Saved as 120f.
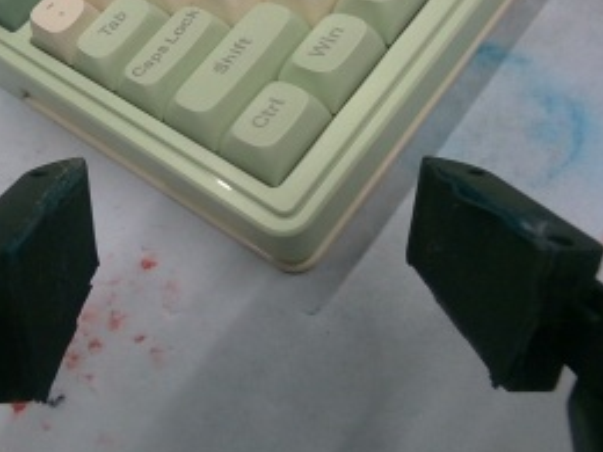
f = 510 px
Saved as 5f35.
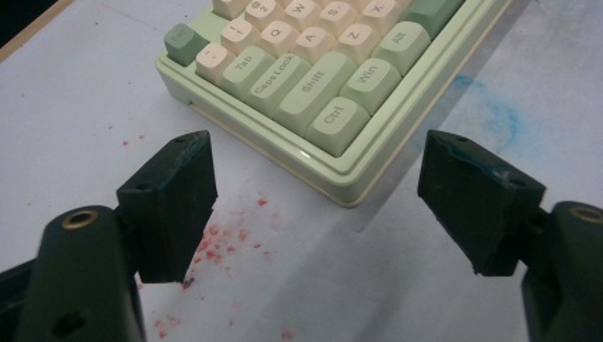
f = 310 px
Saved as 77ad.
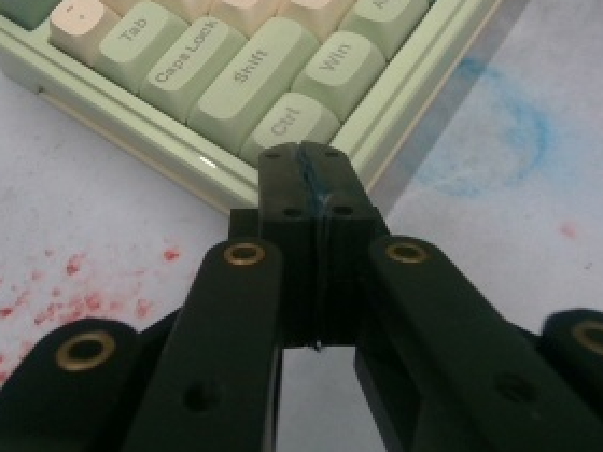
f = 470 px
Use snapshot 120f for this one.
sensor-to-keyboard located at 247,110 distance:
11.8 centimetres.
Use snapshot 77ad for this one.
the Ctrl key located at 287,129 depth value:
11.8 centimetres.
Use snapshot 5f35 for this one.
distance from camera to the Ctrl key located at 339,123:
12.1 centimetres.
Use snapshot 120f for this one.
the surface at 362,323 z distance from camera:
12.2 centimetres.
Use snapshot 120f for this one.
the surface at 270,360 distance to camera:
12.1 centimetres.
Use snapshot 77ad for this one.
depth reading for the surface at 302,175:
9.7 centimetres.
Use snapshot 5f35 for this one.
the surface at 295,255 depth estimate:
13.2 centimetres.
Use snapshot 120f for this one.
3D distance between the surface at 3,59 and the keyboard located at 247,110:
8.8 centimetres.
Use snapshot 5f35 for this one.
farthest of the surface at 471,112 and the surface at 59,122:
The surface at 59,122.
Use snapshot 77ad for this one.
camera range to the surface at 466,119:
14.6 centimetres.
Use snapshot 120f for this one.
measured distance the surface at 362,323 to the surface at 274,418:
3.0 centimetres.
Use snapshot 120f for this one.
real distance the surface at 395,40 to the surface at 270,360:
8.5 centimetres.
